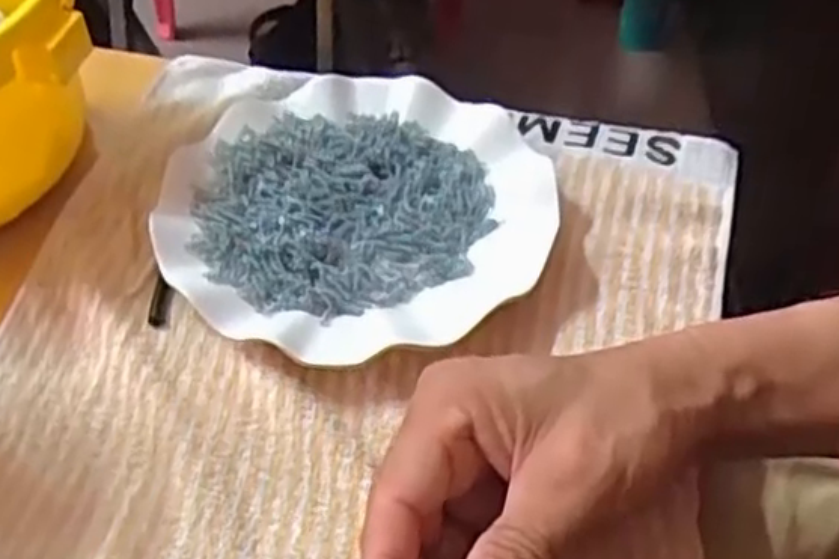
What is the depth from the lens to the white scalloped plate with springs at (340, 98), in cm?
45.1
